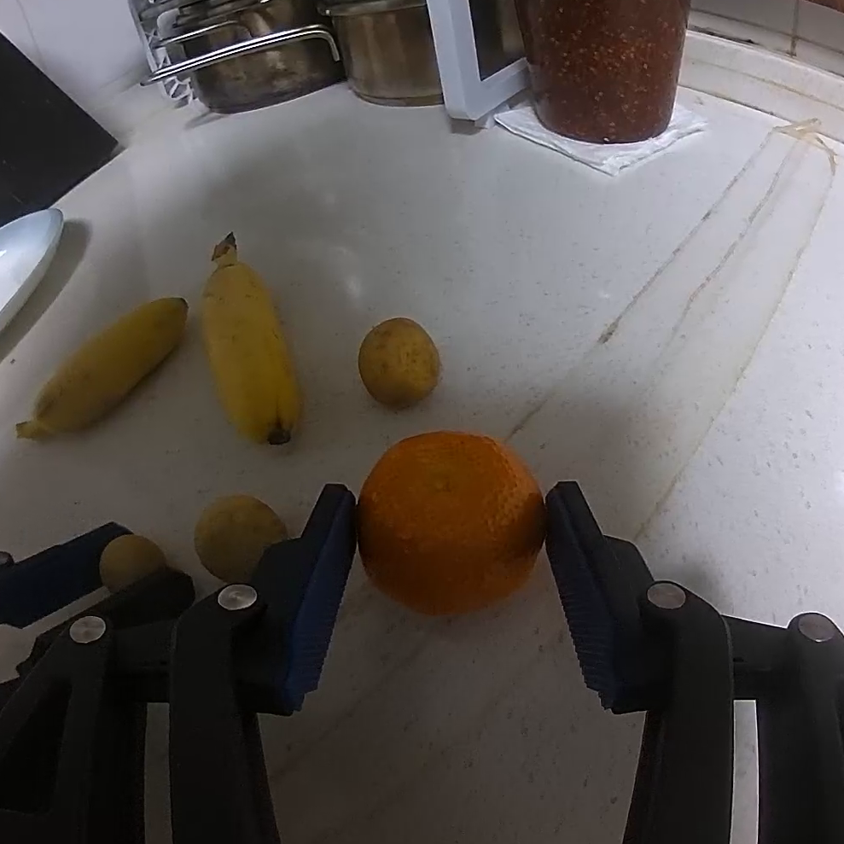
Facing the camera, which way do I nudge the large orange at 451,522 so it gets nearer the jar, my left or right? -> left
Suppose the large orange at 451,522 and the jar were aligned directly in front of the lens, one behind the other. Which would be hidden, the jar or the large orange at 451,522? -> the jar
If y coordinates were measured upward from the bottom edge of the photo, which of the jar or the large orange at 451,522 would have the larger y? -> the jar
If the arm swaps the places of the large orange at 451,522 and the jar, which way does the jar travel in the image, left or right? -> left
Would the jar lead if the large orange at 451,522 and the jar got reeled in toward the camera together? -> no
